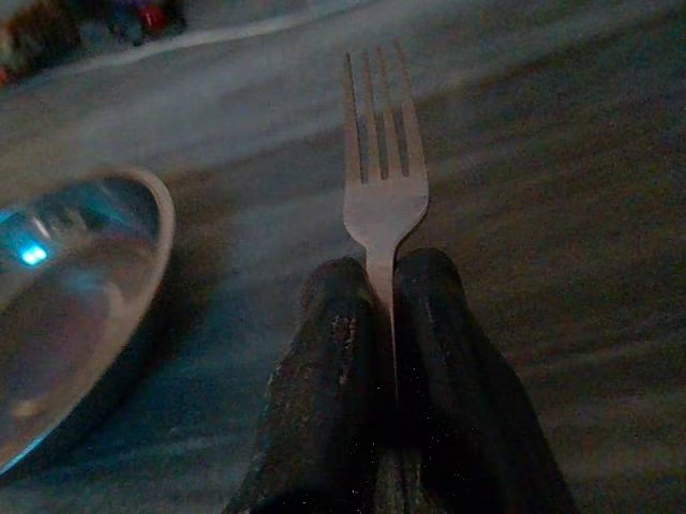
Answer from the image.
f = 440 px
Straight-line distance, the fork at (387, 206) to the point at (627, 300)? 6.5 centimetres
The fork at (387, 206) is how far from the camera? 12.1 centimetres
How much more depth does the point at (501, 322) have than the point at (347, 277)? 3.1 centimetres
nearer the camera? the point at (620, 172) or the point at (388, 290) the point at (388, 290)
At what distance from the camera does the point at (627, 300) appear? 10.8 centimetres
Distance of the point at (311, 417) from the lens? 5.7 centimetres
